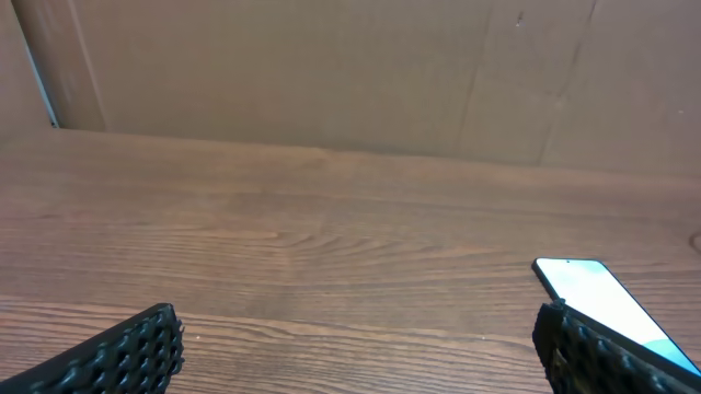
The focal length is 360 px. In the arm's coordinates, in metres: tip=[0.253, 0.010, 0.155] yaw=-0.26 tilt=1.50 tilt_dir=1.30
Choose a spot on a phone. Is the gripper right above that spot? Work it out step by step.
Phone: pixel (577, 279)
Where the gripper would land: below the image
Offset right in the image ≈ 0.241 m
Offset up in the image ≈ 0.198 m
Image right, in the arm's axes = (cos(yaw), sin(yaw)) = (cos(-0.26), sin(-0.26)) = (0.966, -0.257)
Image up, in the arm's axes = (-sin(yaw), cos(yaw)) = (0.257, 0.966)
Move = offset right × image right + offset up × image up = 0.241 × (0.966, -0.257) + 0.198 × (0.257, 0.966) = (0.284, 0.129) m
Target = tip + move = (0.253, 0.010) + (0.284, 0.129) = (0.537, 0.139) m
Distance to move = √(0.284² + 0.129²) = 0.312 m
Lined up (within 0.02 m)? 0.312 ≥ 0.02, so no
